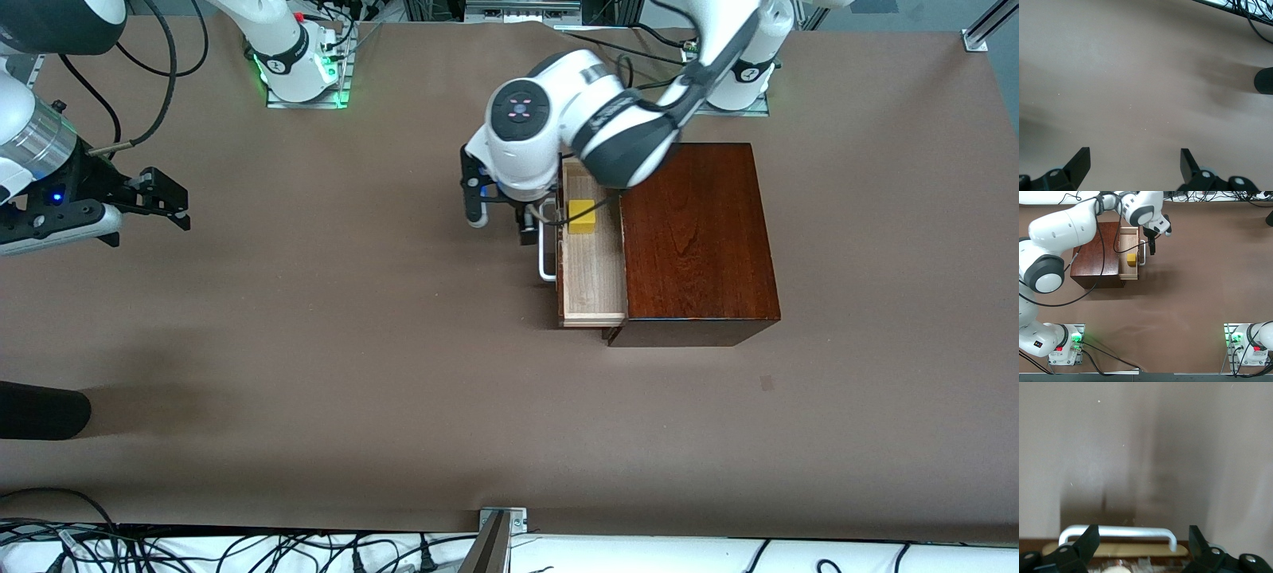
In camera coordinates, the spot at pixel (1210, 517) has a depth of 40.1 centimeters.
In camera coordinates, the spot at pixel (1115, 420) has a depth of 33.3 centimeters.
From the lens, the handle near (1118, 533) is about 26.1 centimeters away.
The camera sees the spot at pixel (1204, 420) at a depth of 35.8 centimeters.
